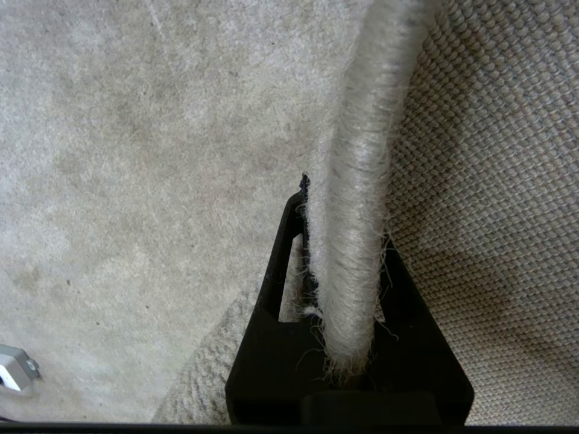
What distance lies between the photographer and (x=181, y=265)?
0.343 m

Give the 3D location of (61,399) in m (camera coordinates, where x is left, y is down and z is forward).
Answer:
(0.336, 0.271, 0.580)

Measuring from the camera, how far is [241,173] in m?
0.277

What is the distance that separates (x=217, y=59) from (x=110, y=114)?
0.101 m

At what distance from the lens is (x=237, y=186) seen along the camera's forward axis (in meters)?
0.283

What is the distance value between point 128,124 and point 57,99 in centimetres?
6.2

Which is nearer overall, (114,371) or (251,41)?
(251,41)

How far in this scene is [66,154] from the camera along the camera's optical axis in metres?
0.325

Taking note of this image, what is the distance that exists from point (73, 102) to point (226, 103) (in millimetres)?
129

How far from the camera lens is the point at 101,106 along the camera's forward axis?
290 mm

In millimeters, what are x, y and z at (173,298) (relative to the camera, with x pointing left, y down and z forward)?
(108, 76, 371)

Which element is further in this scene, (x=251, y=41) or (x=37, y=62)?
(x=37, y=62)

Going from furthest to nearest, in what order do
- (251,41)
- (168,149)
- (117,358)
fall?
(117,358) > (168,149) > (251,41)

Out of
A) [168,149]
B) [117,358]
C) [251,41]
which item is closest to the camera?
[251,41]

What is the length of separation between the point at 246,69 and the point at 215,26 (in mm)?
30

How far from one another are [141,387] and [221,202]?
31.5 cm

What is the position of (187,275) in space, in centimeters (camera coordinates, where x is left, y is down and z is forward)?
(8.8, 5.1, 34.7)

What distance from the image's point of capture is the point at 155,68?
26.0 centimetres

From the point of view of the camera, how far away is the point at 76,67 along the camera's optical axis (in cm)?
28.1

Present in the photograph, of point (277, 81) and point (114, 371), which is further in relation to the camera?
point (114, 371)

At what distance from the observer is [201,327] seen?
379 mm

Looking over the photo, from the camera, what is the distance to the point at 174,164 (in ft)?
0.961

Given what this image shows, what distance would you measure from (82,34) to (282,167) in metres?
0.162
